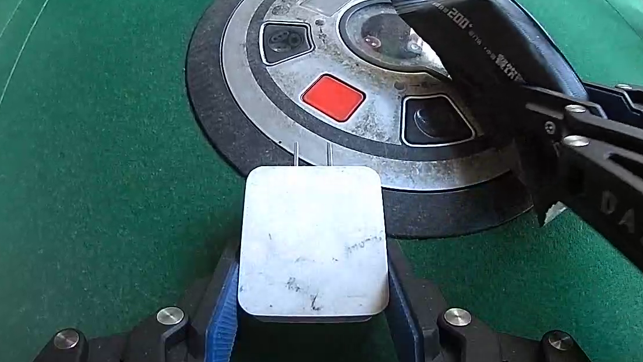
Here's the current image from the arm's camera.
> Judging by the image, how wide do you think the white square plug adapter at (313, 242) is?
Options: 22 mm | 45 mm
45 mm
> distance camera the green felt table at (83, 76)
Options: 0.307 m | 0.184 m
0.184 m
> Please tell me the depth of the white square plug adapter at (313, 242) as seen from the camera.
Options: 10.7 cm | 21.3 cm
10.7 cm
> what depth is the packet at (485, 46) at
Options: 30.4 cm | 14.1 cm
14.1 cm
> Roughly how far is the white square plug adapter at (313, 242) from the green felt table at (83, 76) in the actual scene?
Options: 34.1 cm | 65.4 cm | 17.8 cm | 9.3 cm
17.8 cm
